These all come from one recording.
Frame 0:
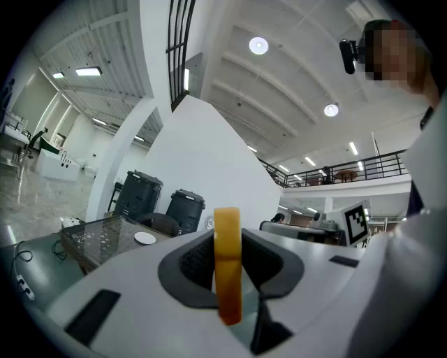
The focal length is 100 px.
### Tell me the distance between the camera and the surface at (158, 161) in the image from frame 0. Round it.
~2.2 meters

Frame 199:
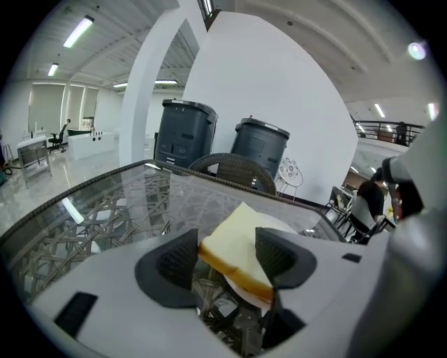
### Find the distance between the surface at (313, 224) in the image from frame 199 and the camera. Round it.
~0.2 meters

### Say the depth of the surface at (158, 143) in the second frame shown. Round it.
~1.0 meters

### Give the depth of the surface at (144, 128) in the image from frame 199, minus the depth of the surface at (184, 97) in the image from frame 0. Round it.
-1.7 meters

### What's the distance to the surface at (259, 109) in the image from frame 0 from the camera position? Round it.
~5.0 meters

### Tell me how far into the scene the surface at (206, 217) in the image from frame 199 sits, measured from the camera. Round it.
~0.2 meters

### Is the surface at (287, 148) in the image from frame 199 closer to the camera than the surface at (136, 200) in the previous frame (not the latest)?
nope

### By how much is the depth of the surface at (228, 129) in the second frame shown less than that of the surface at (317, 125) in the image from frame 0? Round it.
2.9 meters

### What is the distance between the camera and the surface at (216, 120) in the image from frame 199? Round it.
~1.2 meters

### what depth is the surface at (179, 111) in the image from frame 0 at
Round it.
~2.5 meters

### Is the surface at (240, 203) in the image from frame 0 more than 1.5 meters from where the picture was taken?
yep

